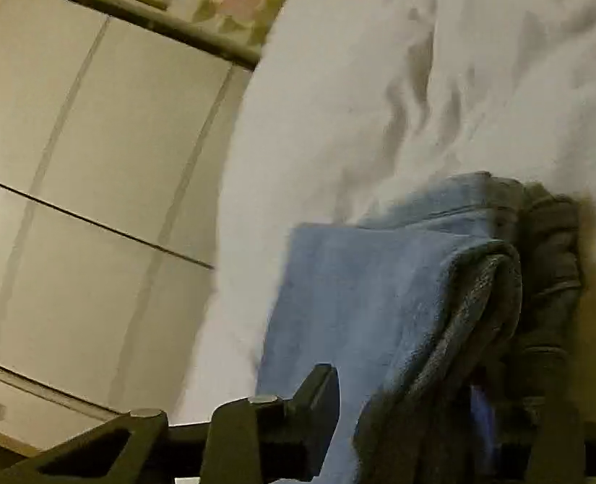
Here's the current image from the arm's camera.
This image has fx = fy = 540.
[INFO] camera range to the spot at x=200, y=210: 2.29 m
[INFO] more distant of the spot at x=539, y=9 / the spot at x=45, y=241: The spot at x=45, y=241
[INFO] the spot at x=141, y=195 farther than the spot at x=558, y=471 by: 2.18 m
